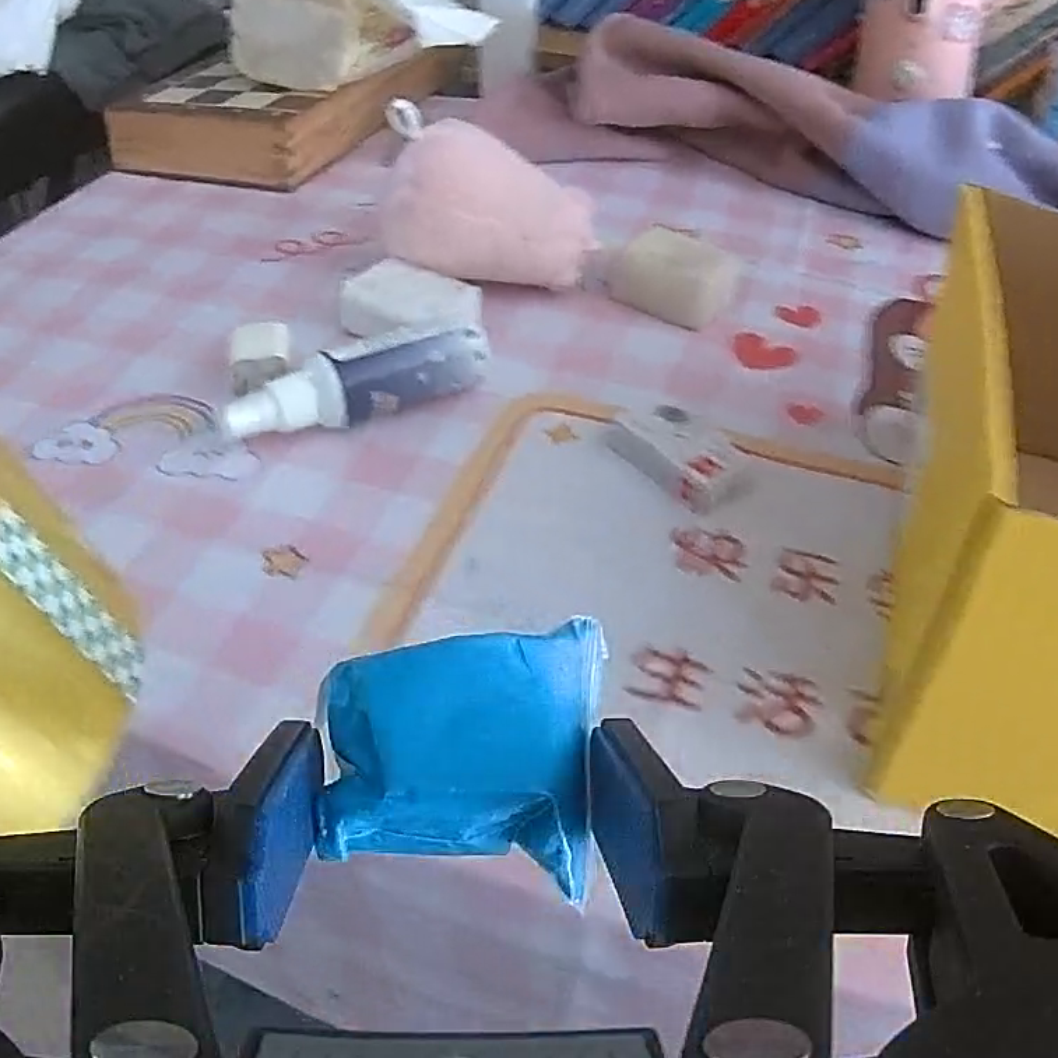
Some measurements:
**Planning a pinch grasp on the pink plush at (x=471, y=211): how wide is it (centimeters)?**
6.7 cm

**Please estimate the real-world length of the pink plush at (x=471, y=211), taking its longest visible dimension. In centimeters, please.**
10.4 cm

